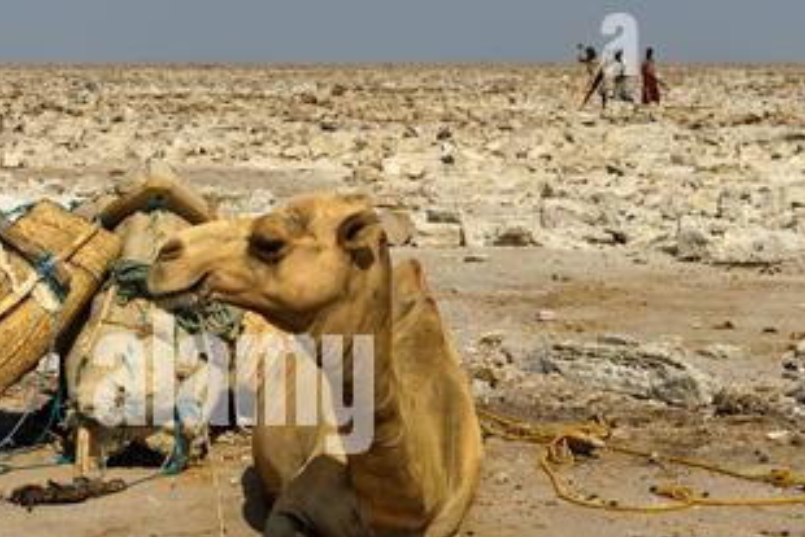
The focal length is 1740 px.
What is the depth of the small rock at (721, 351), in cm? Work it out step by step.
Edges: (695, 351), (742, 351)
Actual size ≈ 33.1 cm
Size in the image = 742 - 695 = 47 px
Distance from the camera = focal length · actual size / size in the image = 1740 · 33.1 / 47 = 1225.4 cm
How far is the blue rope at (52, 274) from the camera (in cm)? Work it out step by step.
Edges: (38, 254), (65, 300)
Actual size ≈ 29.8 cm
Size in the image = √((65 - 38)² + (300 - 254)²) = 53 px
Distance from the camera = focal length · actual size / size in the image = 1740 · 29.8 / 53 = 978.3 cm
